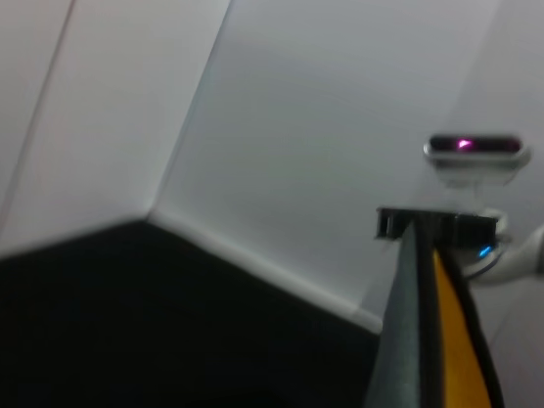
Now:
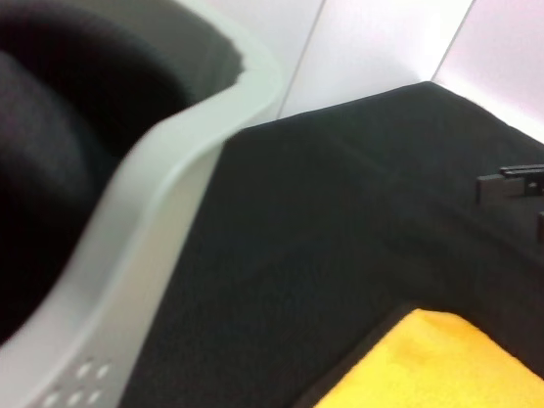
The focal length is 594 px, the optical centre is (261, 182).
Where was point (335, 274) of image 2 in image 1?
[25, 395]
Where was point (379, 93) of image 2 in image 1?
[99, 227]
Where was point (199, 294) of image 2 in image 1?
out of view
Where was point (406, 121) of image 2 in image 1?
[121, 251]
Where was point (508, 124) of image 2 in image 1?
[214, 246]
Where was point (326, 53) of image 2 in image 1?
[36, 198]
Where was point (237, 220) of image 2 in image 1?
out of view
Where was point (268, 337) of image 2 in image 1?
out of view
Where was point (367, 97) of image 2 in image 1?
[86, 232]
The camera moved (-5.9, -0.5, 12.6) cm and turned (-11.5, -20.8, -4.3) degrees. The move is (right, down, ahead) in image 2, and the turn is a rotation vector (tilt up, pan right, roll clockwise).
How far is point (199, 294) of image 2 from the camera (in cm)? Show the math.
Match in image 1: out of view, so can't triangulate
Depth by eye: about 34.6 cm
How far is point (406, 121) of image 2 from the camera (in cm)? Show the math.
Match in image 1: (121, 251)
Lens distortion: small
Corrected for the turn = (121, 251) rotated by (11.5, 20.8, 4.3) degrees = (340, 128)
Parallax in x = 340 - 406 = -66 px
Pixels from centre = 340 - 261 = 79 px
Depth = (focal length * move right - pixels from centre * move ahead) / parallax = (594 * (-5.9) - 79 * 12.6) / (-66) = (-3504.6 - 995.4) / (-66) = -4500 / (-66) = 68.2 cm
